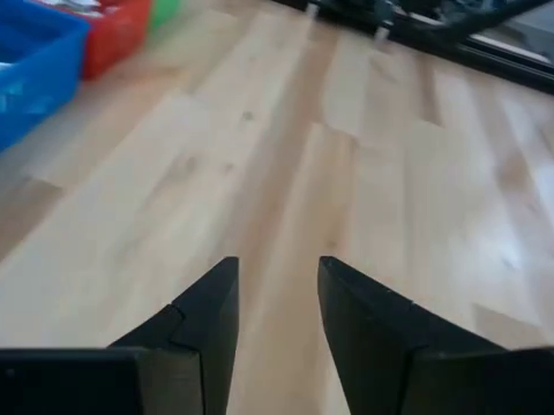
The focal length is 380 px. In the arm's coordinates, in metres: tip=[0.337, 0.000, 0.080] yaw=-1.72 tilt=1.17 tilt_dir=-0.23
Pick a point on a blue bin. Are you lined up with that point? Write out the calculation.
Blue bin: pixel (30, 36)
Spot straight below the gripper: (234, 394)
Error right in the image ≈ -0.170 m
Error up in the image ≈ 0.226 m
Image right, in the arm's axes = (cos(yaw), sin(yaw)) = (cos(-1.72), sin(-1.72)) = (-0.149, -0.989)
Image up, in the arm's axes = (-sin(yaw), cos(yaw)) = (0.989, -0.149)
Move = error right × image right + error up × image up = -0.170 × (-0.149, -0.989) + 0.226 × (0.989, -0.149) = (0.249, 0.134) m
Target = tip + move = (0.337, 0.000) + (0.249, 0.134) = (0.586, 0.134) m
Length of the move = √(0.249² + 0.134²) = 0.283 m
Lined up (within 0.02 m)? 0.283 ≥ 0.02, so no
